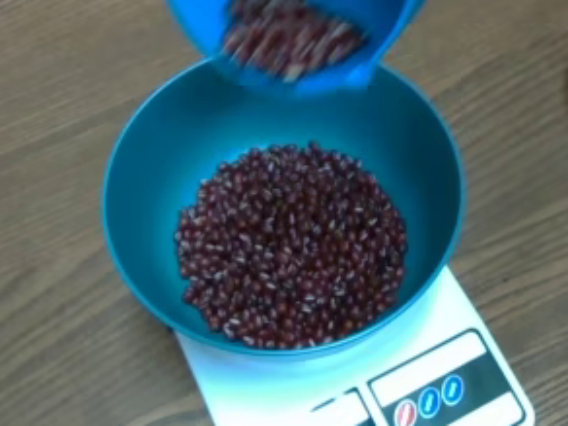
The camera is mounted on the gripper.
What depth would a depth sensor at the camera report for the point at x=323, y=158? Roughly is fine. approx. 36 centimetres
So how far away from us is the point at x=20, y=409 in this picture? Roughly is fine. approx. 36 centimetres
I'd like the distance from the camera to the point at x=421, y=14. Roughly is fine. approx. 49 centimetres
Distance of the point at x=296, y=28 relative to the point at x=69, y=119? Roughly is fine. approx. 29 centimetres
